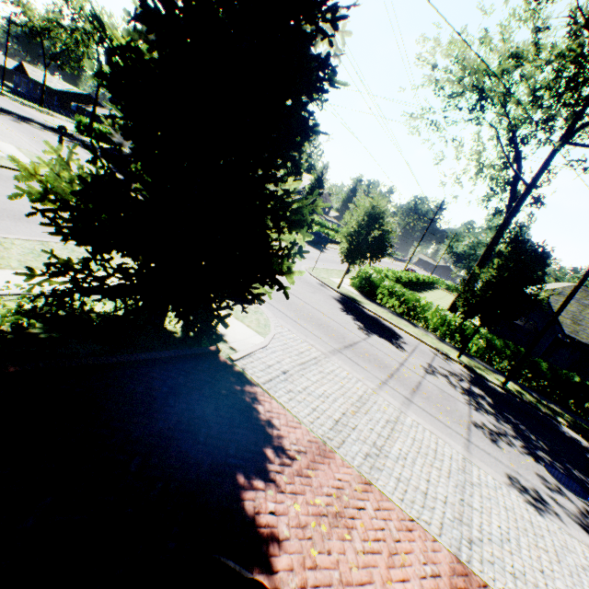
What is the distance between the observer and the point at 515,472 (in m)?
7.96

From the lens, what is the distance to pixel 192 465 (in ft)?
12.8

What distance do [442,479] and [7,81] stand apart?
122 m

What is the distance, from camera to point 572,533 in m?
6.61

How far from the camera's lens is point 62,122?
48.2m

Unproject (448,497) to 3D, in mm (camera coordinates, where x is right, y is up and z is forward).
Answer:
(3118, -4105, 5957)

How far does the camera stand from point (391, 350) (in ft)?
42.7

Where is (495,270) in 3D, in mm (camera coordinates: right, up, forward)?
(10264, 1245, 15031)

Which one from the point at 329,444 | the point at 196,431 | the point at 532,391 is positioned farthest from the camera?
the point at 532,391

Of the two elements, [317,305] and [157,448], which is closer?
[157,448]

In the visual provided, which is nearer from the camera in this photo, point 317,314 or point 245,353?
point 245,353

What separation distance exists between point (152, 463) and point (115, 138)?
5.66 meters

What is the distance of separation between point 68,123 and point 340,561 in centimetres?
7128

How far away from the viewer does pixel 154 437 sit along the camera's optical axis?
157 inches

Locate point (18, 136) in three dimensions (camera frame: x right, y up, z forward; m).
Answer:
(-20.33, 11.64, 21.72)

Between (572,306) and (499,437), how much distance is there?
23.5 m

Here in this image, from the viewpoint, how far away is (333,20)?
4.66 meters

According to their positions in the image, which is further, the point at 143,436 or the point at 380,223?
the point at 380,223

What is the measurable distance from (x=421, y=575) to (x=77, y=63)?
85.0m

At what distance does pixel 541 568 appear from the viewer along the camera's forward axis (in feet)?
17.4

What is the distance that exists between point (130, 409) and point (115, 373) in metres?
0.86

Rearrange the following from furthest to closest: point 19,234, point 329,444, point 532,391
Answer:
point 532,391
point 19,234
point 329,444

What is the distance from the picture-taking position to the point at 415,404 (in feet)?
30.0
